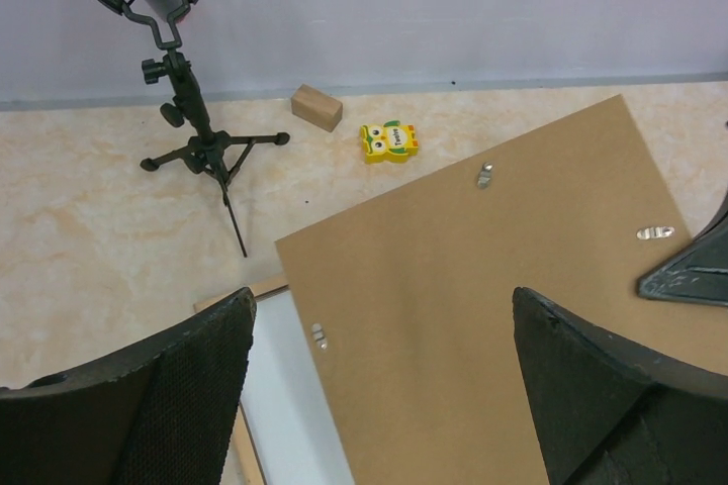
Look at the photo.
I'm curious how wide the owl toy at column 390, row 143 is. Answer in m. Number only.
0.066
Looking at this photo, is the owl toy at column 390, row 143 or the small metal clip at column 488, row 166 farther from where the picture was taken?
owl toy
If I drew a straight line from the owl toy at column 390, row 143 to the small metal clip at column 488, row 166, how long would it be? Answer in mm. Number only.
234
